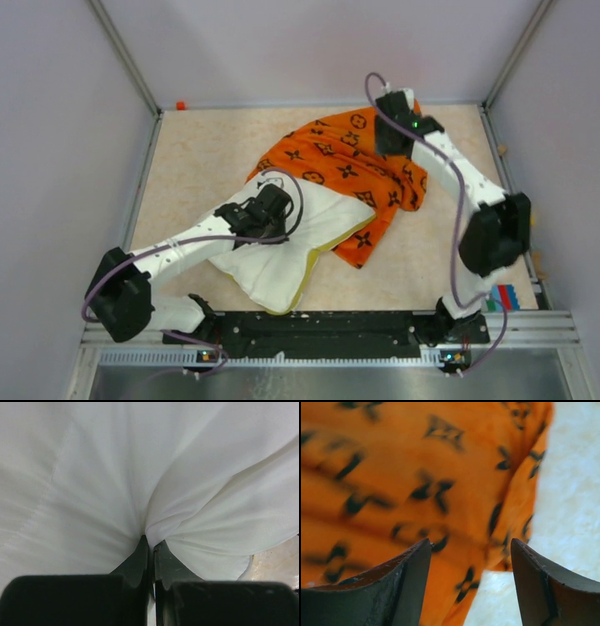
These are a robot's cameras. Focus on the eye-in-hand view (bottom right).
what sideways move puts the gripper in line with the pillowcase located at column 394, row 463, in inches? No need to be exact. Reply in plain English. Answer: Measured sideways from the fingers, the position of the pillowcase located at column 394, row 463 is 3 inches to the left.
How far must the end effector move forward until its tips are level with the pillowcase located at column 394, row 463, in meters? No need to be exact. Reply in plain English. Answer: The pillowcase located at column 394, row 463 lies ahead of the gripper tips, along the gripper axis, by 0.09 meters.
